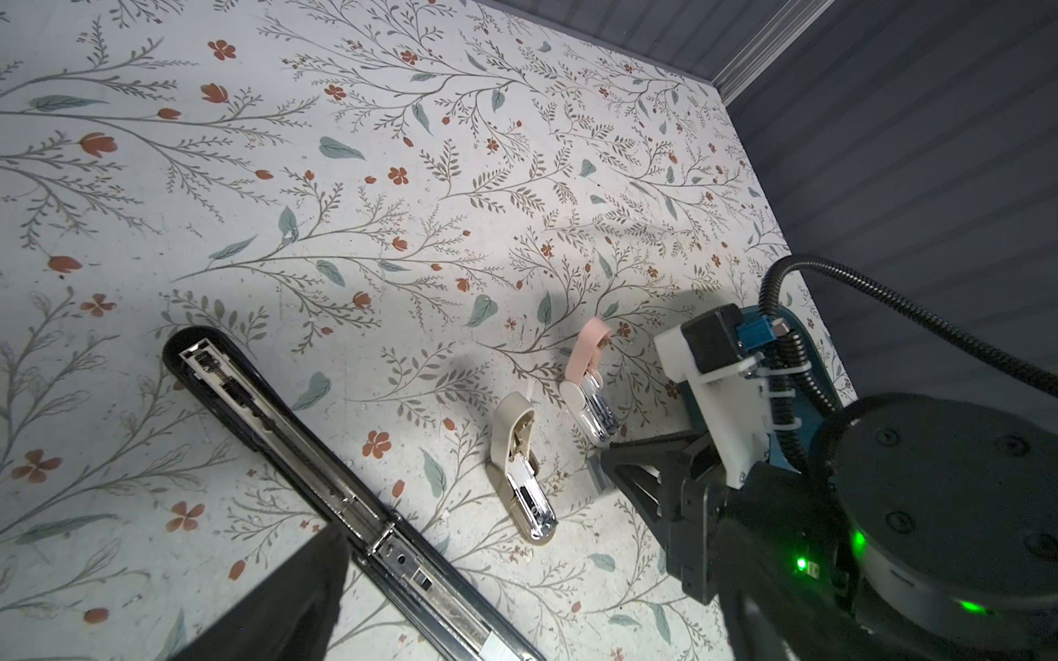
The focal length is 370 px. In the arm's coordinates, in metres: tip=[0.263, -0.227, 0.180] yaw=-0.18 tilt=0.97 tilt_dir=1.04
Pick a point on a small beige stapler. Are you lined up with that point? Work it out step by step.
Small beige stapler: pixel (519, 475)
Where the gripper would land if it went straight down: (413, 527)
Gap right in the image ≈ 0.067 m
Gap up in the image ≈ 0.028 m
Image right, in the arm's axes = (cos(yaw), sin(yaw)) = (cos(-0.18), sin(-0.18)) = (0.984, -0.179)
Image up, in the arm's axes = (-sin(yaw), cos(yaw)) = (0.179, 0.984)
Move = gap right · image right + gap up · image up = 0.067 · (0.984, -0.179) + 0.028 · (0.179, 0.984) = (0.071, 0.016) m
Goal = tip + move = (0.263, -0.227) + (0.071, 0.016) = (0.334, -0.211) m
Length of the move = √(0.071² + 0.016²) = 0.073 m
Lined up (within 0.02 m)? 0.073 ≥ 0.02, so no
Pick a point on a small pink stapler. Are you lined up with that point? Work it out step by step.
Small pink stapler: pixel (589, 394)
Where the gripper would land if it went straight down: (413, 527)
Gap right in the image ≈ 0.130 m
Gap up in the image ≈ 0.088 m
Image right, in the arm's axes = (cos(yaw), sin(yaw)) = (cos(-0.18), sin(-0.18)) = (0.984, -0.179)
Image up, in the arm's axes = (-sin(yaw), cos(yaw)) = (0.179, 0.984)
Move = gap right · image right + gap up · image up = 0.130 · (0.984, -0.179) + 0.088 · (0.179, 0.984) = (0.144, 0.063) m
Goal = tip + move = (0.263, -0.227) + (0.144, 0.063) = (0.407, -0.164) m
Length of the move = √(0.144² + 0.063²) = 0.157 m
Lined up (within 0.02 m)? 0.157 ≥ 0.02, so no
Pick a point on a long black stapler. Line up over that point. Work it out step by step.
Long black stapler: pixel (286, 423)
Where the gripper would land if it went straight down: (413, 527)
Gap right in the image ≈ -0.073 m
Gap up in the image ≈ 0.048 m
Image right, in the arm's axes = (cos(yaw), sin(yaw)) = (cos(-0.18), sin(-0.18)) = (0.984, -0.179)
Image up, in the arm's axes = (-sin(yaw), cos(yaw)) = (0.179, 0.984)
Move = gap right · image right + gap up · image up = -0.073 · (0.984, -0.179) + 0.048 · (0.179, 0.984) = (-0.063, 0.060) m
Goal = tip + move = (0.263, -0.227) + (-0.063, 0.060) = (0.200, -0.167) m
Length of the move = √((-0.063)² + 0.060²) = 0.087 m
Lined up before moving (within 0.02 m)? 0.087 ≥ 0.02, so no
